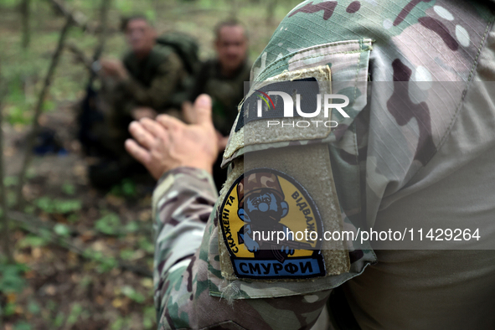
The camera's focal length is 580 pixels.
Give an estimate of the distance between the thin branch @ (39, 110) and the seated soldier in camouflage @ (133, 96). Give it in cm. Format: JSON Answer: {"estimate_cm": 88.0}
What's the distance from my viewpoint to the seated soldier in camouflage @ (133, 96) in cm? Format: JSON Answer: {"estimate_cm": 325.2}
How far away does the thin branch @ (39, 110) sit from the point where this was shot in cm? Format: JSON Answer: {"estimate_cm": 241.6}
